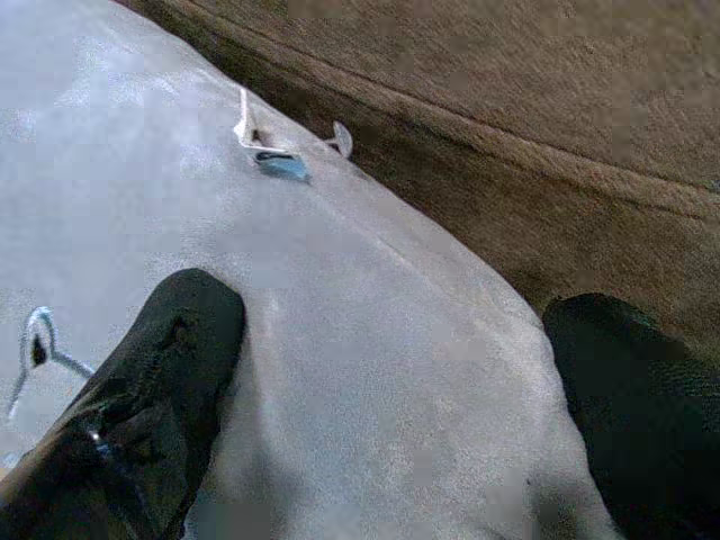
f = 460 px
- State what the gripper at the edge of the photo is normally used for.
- Grasping and holding objects
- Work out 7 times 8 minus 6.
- 50
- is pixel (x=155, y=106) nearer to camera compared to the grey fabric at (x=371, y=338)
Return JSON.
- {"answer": false}
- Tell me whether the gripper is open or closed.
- The gripper is open.
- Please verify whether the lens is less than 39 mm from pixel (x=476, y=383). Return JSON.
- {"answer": false}
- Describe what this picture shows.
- Two dark gripper fingers reach over a pale grey, cushion-like fabric item with small white and blue details, next to a brown fabric surface with a seam.
